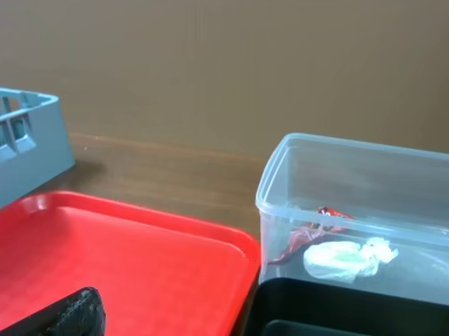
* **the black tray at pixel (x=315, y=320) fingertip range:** 24.2 cm
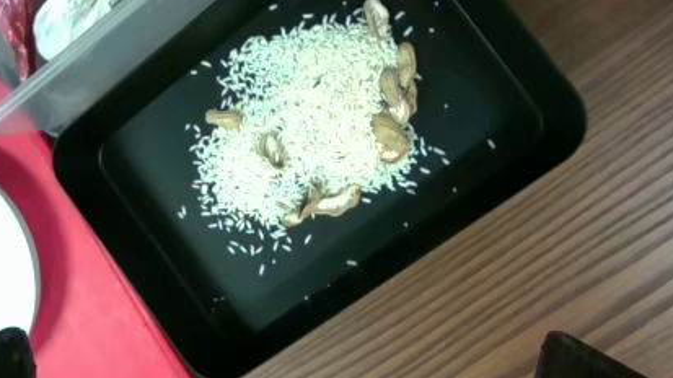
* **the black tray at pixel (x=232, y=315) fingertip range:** 26.9 cm
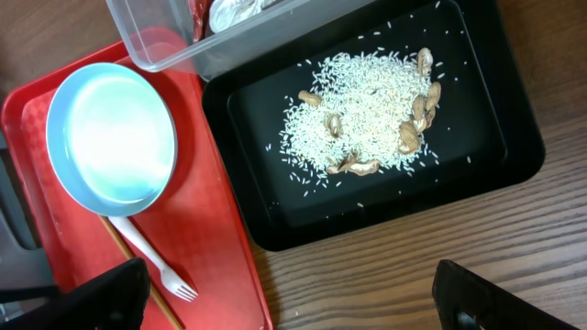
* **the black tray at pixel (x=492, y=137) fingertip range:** 26.8 cm
